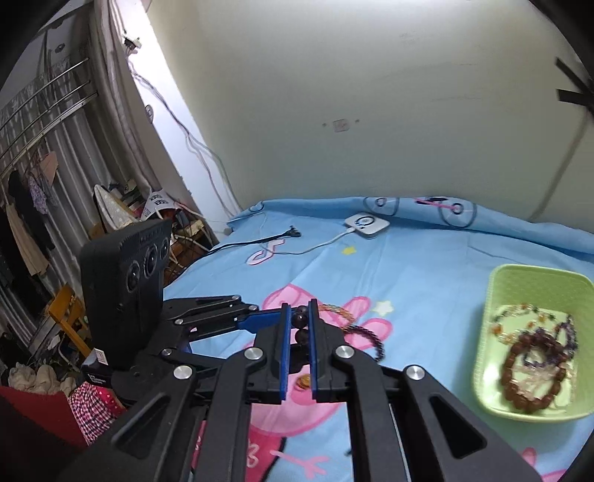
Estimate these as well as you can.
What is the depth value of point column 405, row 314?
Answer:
25.6 cm.
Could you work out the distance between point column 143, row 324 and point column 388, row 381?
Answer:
12.7 cm.
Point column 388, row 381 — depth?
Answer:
6.4 cm.
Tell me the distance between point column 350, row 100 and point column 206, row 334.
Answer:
41.2 cm.
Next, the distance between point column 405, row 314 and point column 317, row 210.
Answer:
36.1 cm.
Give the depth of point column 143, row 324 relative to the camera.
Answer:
10.5 cm.
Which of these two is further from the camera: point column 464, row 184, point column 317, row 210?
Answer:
Point column 317, row 210.
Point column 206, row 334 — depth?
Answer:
16.1 cm.
